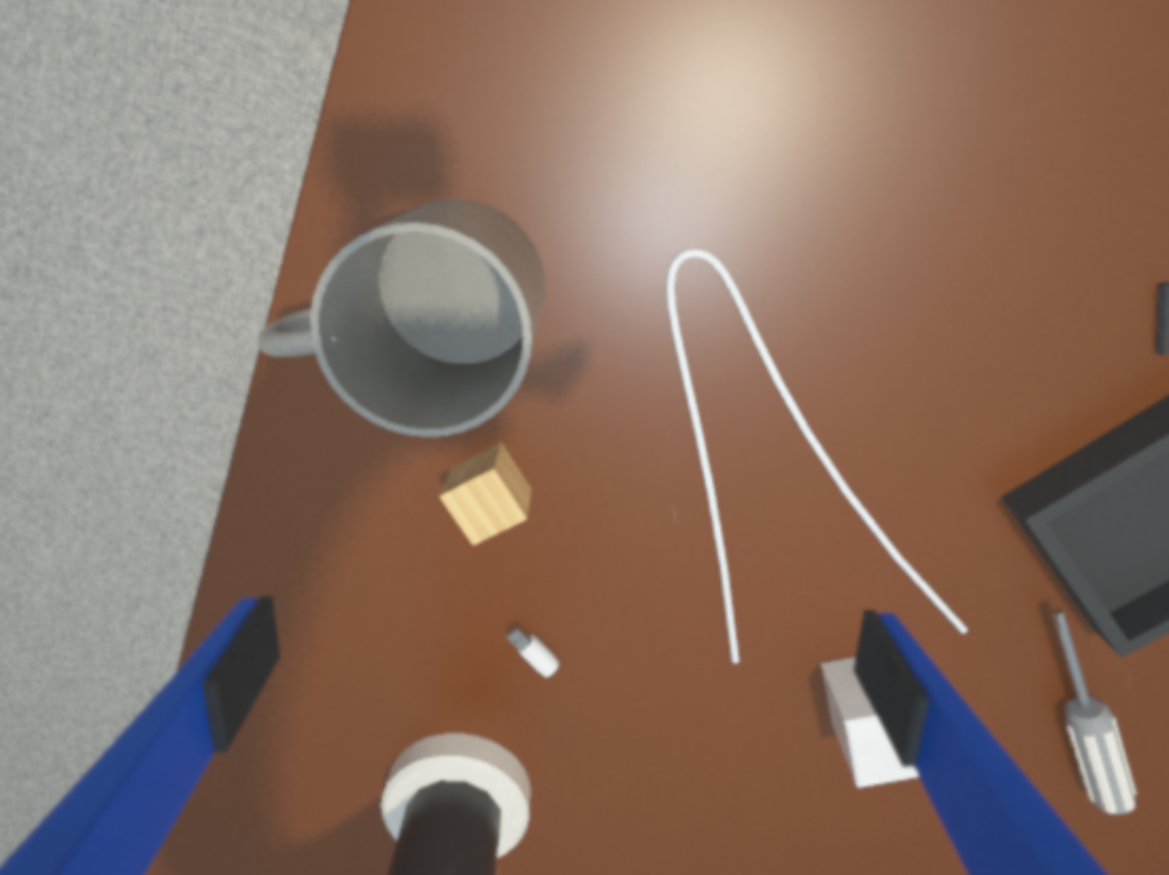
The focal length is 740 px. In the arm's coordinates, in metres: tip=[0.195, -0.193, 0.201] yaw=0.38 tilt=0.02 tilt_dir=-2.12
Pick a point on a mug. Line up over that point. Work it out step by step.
Mug: at (424, 319)
Spot straight below the gripper: (584, 295)
Gap right in the picture ~ -0.078 m
Gap up in the picture ~ -0.013 m
Picture right, in the arm's axes = (cos(yaw), sin(yaw)) = (cos(0.38), sin(0.38)) = (0.929, 0.371)
Picture up, in the arm's axes = (-sin(yaw), cos(yaw)) = (-0.371, 0.929)
Move = gap right * picture right + gap up * picture up = -0.078 * (0.929, 0.371) + (-0.013) * (-0.371, 0.929) = (-0.068, -0.041) m
Goal = tip + move = (0.195, -0.193) + (-0.068, -0.041) = (0.127, -0.234) m
Length of the move = sqrt((-0.068)**2 + (-0.041)**2) = 0.079 m
Lined up already (within 0.02 m)? 0.079 >= 0.02, so no
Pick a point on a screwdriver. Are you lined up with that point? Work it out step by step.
Screwdriver: at (1095, 735)
Spot straight below the gripper: (584, 295)
Gap right in the picture ~ 0.294 m
Gap up in the picture ~ -0.241 m
Picture right, in the arm's axes = (cos(yaw), sin(yaw)) = (cos(0.38), sin(0.38)) = (0.929, 0.371)
Picture up, in the arm's axes = (-sin(yaw), cos(yaw)) = (-0.371, 0.929)
Move = gap right * picture right + gap up * picture up = 0.294 * (0.929, 0.371) + (-0.241) * (-0.371, 0.929) = (0.363, -0.115) m
Goal = tip + move = (0.195, -0.193) + (0.363, -0.115) = (0.558, -0.308) m
Length of the move = sqrt(0.363**2 + (-0.115)**2) = 0.381 m
Lined up (within 0.02 m)? 0.381 >= 0.02, so no
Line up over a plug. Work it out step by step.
Plug: at (532, 650)
Spot straight below the gripper: (584, 295)
Gap right in the picture ~ -0.024 m
Gap up in the picture ~ -0.203 m
Picture right, in the arm's axes = (cos(yaw), sin(yaw)) = (cos(0.38), sin(0.38)) = (0.929, 0.371)
Picture up, in the arm's axes = (-sin(yaw), cos(yaw)) = (-0.371, 0.929)
Move = gap right * picture right + gap up * picture up = -0.024 * (0.929, 0.371) + (-0.203) * (-0.371, 0.929) = (0.053, -0.197) m
Goal = tip + move = (0.195, -0.193) + (0.053, -0.197) = (0.248, -0.390) m
Length of the move = sqrt(0.053**2 + (-0.197)**2) = 0.204 m
Lined up already (within 0.02 m)? 0.204 >= 0.02, so no
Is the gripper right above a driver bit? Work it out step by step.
Driver bit: at (1163, 319)
Spot straight below the gripper: (584, 295)
Gap right in the picture ~ 0.278 m
Gap up in the picture ~ -0.005 m
Picture right, in the arm's axes = (cos(yaw), sin(yaw)) = (cos(0.38), sin(0.38)) = (0.929, 0.371)
Picture up, in the arm's axes = (-sin(yaw), cos(yaw)) = (-0.371, 0.929)
Move = gap right * picture right + gap up * picture up = 0.278 * (0.929, 0.371) + (-0.005) * (-0.371, 0.929) = (0.260, 0.098) m
Goal = tip + move = (0.195, -0.193) + (0.260, 0.098) = (0.455, -0.095) m
Length of the move = sqrt(0.260**2 + 0.098**2) = 0.278 m
Lined up (within 0.02 m)? 0.278 >= 0.02, so no
